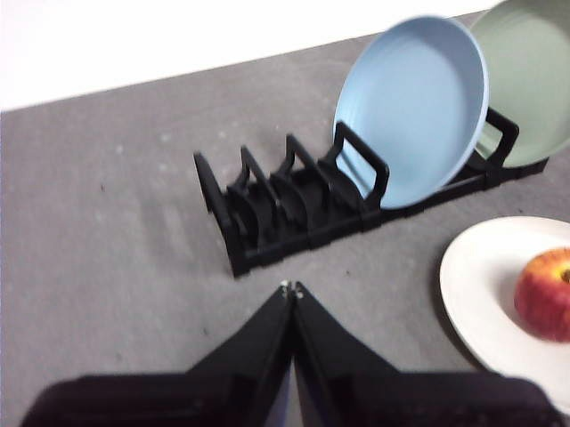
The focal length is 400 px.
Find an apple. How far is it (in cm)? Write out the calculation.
Pixel: (546, 293)
Edges: (541, 253), (541, 336)
Apparent span = 336 - 253 = 83 px
Actual span ~ 6.6 cm
Depth = focal length * actual span / apparent span = 400 * 6.6 / 83 = 31.8 cm
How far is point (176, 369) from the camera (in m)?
0.332
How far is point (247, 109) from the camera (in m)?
0.641
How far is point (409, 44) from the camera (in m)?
0.437
